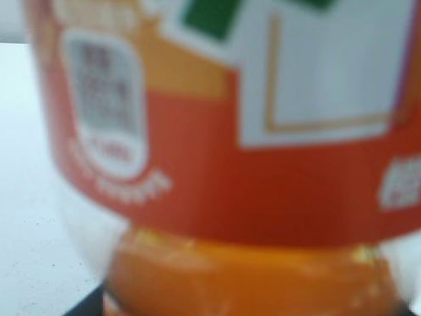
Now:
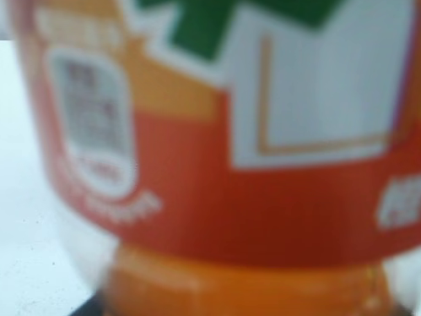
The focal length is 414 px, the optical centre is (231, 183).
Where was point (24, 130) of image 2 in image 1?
[30, 128]
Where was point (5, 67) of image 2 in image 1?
[12, 67]
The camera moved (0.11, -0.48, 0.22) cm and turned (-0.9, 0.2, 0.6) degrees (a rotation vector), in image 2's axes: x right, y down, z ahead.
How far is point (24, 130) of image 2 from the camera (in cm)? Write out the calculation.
Same point in image 1: (30, 128)
Lens distortion: small
Without the rotation = (30, 128) rotated by (0.9, -0.2, -0.6) degrees = (27, 123)
Parallax in y = 123 - 130 = -7 px, too small to triangulate
Depth by eye ~ 28.0 cm
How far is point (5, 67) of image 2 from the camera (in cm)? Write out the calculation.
Same point in image 1: (12, 67)
Lens distortion: small
Without the rotation = (12, 67) rotated by (0.9, -0.2, -0.6) degrees = (8, 62)
Parallax in y = 62 - 67 = -5 px, too small to triangulate
Depth by eye ~ 37.5 cm
